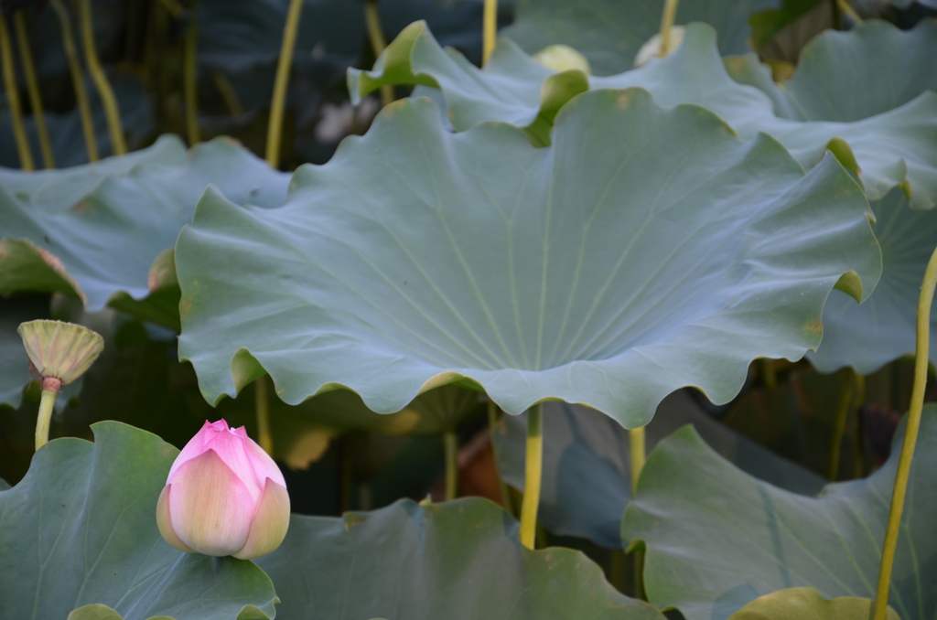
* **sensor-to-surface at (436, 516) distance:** 37.3 inches
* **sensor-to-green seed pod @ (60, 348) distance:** 34.6 inches
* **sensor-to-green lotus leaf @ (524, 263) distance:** 40.2 inches
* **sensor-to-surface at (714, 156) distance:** 40.0 inches
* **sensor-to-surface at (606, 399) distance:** 32.8 inches
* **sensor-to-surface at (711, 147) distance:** 40.1 inches
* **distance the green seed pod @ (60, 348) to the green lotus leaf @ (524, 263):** 14.6 inches
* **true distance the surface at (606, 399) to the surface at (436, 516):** 7.5 inches
